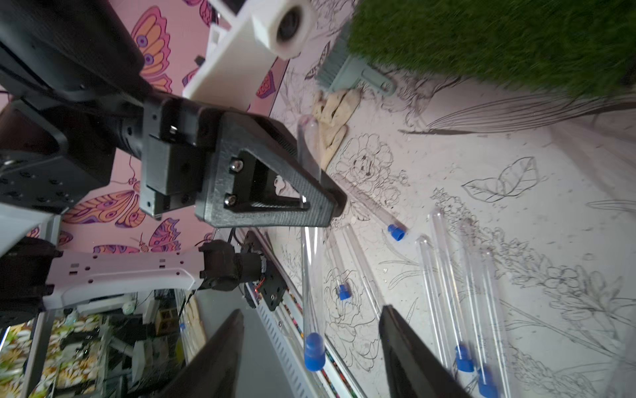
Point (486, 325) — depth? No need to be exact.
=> 23 cm.
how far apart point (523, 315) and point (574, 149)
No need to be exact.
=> 15 cm.
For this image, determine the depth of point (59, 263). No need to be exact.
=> 31 cm.
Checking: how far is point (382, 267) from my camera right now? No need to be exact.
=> 33 cm.
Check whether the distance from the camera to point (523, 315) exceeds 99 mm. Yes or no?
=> Yes.
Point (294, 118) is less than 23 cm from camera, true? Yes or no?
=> No.
